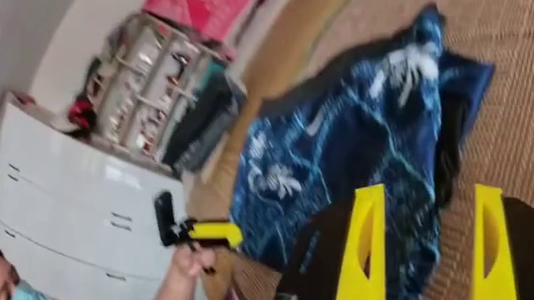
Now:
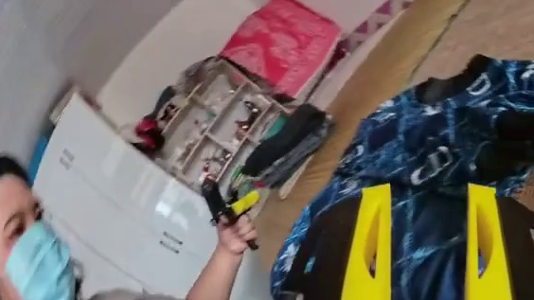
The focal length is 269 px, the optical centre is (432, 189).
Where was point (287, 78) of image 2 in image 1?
[213, 21]
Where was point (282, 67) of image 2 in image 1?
[208, 11]
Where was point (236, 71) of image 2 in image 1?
[161, 23]
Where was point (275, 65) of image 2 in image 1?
[200, 10]
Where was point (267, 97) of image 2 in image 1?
[195, 44]
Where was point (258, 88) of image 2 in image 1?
[185, 37]
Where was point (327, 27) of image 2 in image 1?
out of view
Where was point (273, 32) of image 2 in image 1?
out of view
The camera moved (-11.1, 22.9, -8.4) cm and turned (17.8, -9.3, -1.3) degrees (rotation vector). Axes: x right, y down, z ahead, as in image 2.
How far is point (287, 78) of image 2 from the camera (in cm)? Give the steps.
In image 1: (213, 21)
Lens distortion: too large to triangulate
Depth by eye ≈ 243.6 cm
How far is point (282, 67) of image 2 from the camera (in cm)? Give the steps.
In image 1: (208, 11)
Lens distortion: too large to triangulate
Depth by eye ≈ 239.4 cm
